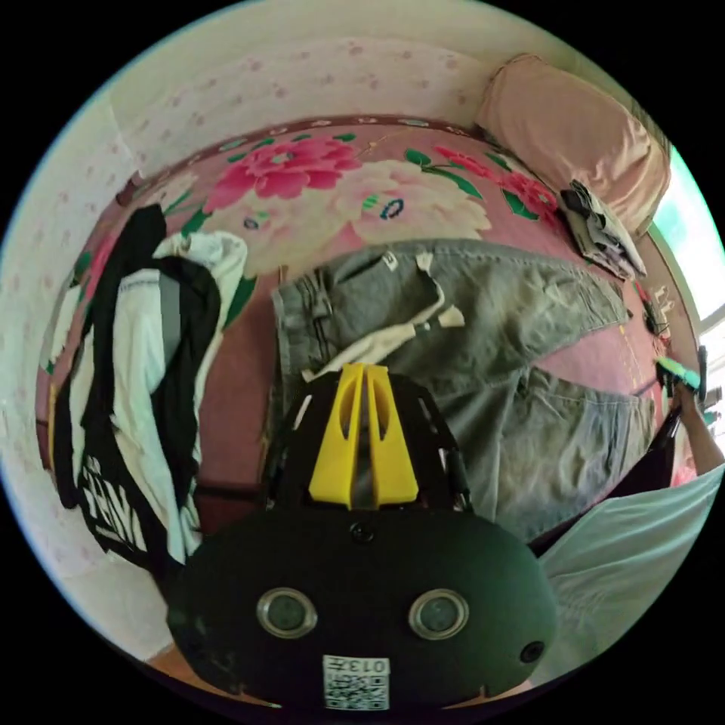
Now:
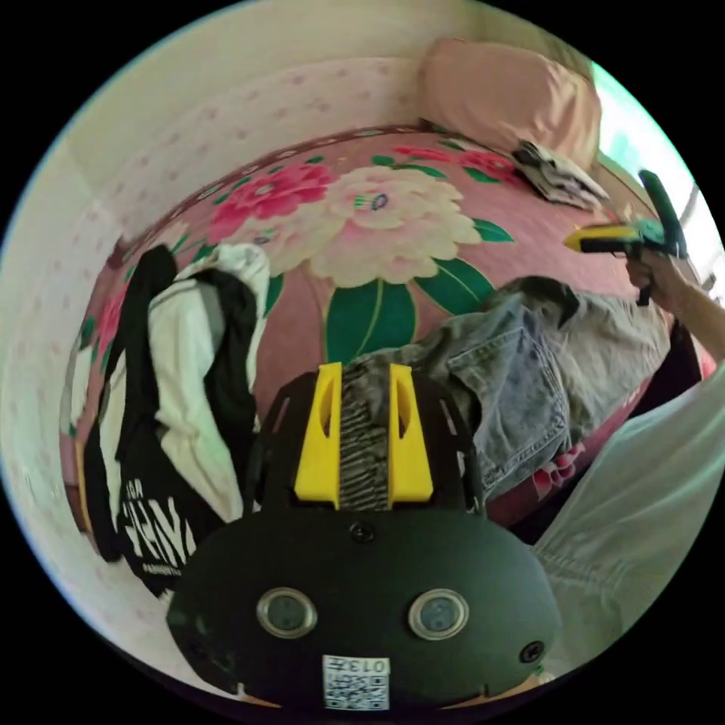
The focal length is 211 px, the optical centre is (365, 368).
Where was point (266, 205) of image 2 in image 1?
[273, 178]
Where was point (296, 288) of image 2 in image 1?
[265, 299]
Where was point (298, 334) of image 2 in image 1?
[252, 361]
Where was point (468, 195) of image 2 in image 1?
[497, 226]
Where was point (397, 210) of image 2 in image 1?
[409, 225]
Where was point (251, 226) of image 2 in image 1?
[248, 202]
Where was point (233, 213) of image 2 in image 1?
[240, 179]
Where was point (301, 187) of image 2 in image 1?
[317, 167]
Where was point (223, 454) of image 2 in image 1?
[165, 474]
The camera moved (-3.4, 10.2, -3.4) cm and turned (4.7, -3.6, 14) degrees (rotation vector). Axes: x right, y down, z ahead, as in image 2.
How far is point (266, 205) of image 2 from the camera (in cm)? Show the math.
In image 1: (273, 178)
Lens distortion: too large to triangulate
Depth by eye ≈ 52.5 cm
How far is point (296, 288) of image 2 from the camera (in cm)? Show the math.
In image 1: (265, 299)
Lens distortion: too large to triangulate
Depth by eye ≈ 35.3 cm
